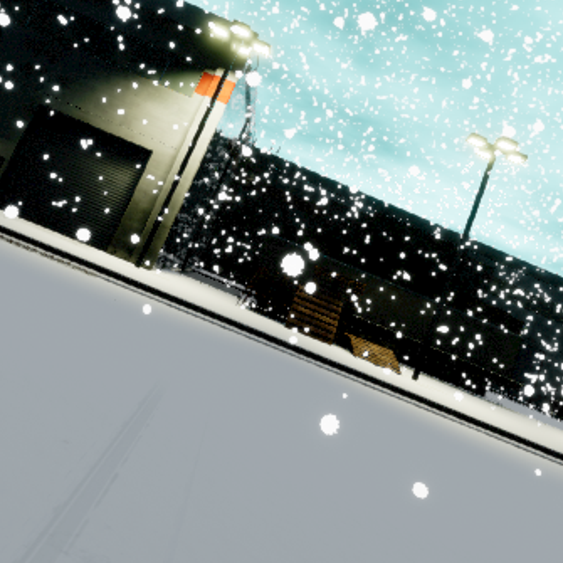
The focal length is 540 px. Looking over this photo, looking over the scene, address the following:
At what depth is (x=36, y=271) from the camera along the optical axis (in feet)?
39.7

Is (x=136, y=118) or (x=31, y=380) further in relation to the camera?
(x=136, y=118)

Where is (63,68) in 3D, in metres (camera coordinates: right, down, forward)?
(-9.07, -8.96, 21.61)

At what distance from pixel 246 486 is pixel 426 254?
27.5m

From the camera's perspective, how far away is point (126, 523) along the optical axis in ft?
12.6

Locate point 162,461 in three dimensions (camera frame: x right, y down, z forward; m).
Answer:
(-1.02, 1.49, 5.02)

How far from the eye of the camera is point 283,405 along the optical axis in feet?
29.8

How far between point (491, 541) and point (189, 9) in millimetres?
21830

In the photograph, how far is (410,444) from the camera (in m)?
10.3

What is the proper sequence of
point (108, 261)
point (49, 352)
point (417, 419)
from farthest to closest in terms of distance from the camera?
point (108, 261), point (417, 419), point (49, 352)

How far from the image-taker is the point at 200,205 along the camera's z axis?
29595mm

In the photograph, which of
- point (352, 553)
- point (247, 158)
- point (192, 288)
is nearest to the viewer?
point (352, 553)

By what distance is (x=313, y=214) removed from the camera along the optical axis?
44.5 metres

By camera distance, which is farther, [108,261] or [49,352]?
[108,261]

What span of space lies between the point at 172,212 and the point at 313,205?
23.9m

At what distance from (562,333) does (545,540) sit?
43.6 m

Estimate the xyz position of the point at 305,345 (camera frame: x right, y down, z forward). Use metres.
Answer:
(0.77, 1.83, 17.23)

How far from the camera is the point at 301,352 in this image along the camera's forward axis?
16.1 meters

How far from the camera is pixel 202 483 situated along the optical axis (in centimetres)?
493

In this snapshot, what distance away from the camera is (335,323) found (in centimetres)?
2150

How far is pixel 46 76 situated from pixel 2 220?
26.7 feet

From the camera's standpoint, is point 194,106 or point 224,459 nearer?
point 224,459

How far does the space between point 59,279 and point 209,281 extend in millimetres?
21146
